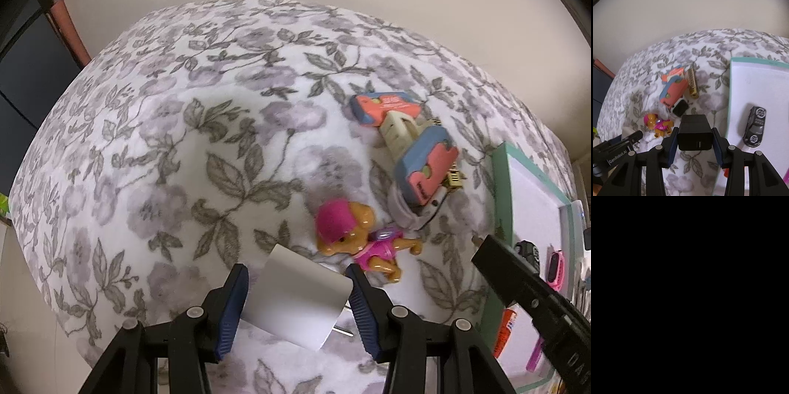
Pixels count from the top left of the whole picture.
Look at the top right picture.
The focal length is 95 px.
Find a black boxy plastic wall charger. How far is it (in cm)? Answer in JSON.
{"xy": [694, 133], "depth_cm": 9.6}
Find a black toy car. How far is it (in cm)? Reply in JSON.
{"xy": [755, 127], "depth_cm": 11.8}
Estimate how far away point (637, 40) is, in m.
0.47
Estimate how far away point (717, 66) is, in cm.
23.0
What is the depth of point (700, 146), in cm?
10.0
